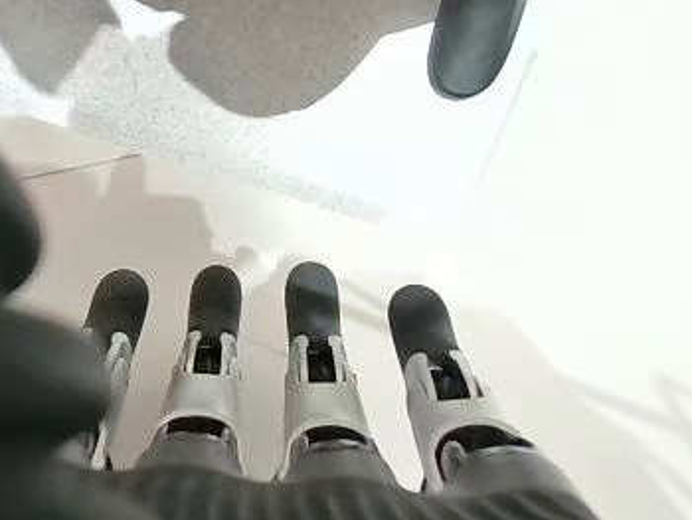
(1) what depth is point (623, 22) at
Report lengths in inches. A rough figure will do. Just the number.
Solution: 21
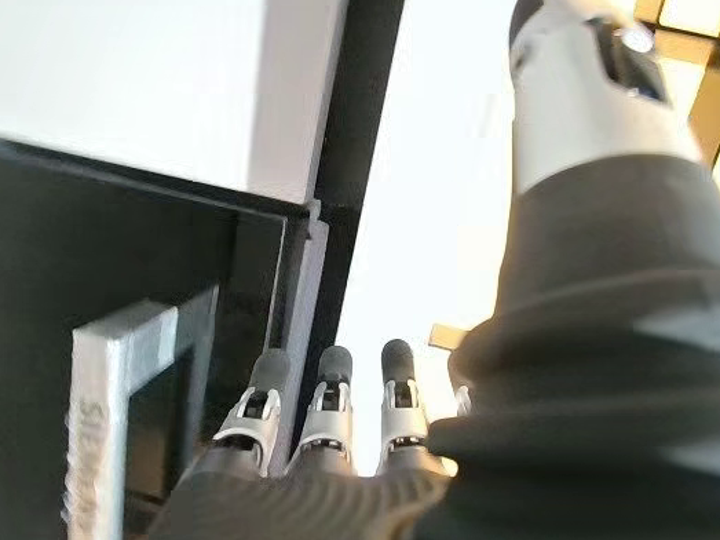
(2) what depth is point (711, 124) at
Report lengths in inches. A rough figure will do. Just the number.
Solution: 26
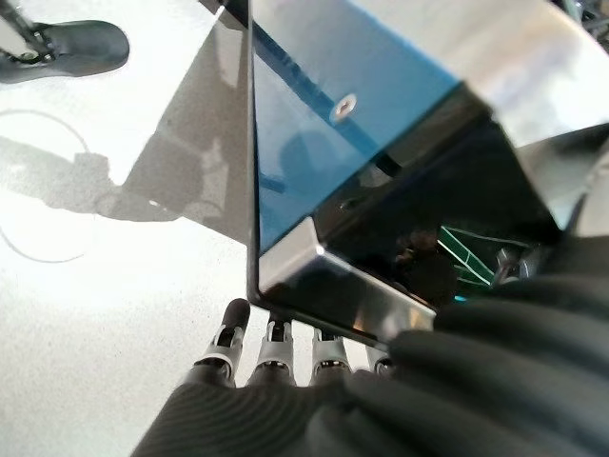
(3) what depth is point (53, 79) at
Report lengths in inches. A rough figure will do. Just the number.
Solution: 14
